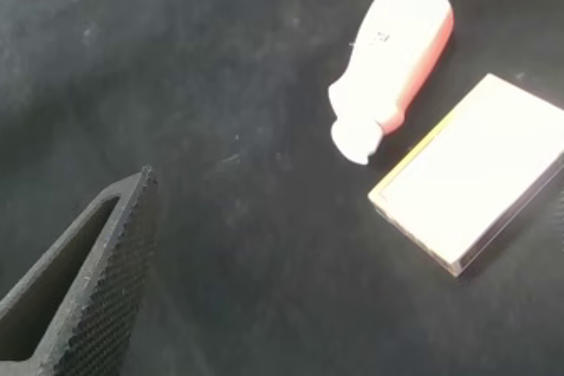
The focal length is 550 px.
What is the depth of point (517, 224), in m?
0.270
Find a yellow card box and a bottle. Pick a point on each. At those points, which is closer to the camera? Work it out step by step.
Yellow card box: pixel (506, 140), depth ≈ 27.4 cm
Bottle: pixel (405, 31), depth ≈ 32.1 cm
Comparison: 27.4 < 32.1
Closer to the camera: yellow card box
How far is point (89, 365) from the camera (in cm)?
9.1
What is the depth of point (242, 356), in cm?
29.8
